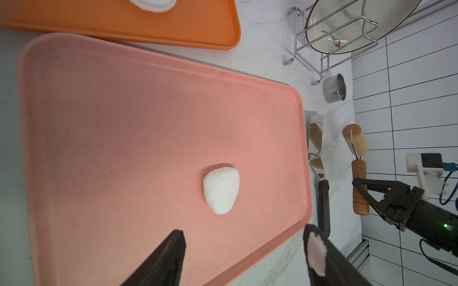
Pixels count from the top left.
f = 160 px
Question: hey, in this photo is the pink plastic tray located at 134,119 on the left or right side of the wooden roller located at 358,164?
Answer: left

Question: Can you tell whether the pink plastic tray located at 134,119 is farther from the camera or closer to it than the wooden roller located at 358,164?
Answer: closer

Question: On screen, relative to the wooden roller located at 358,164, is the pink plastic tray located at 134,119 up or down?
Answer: up

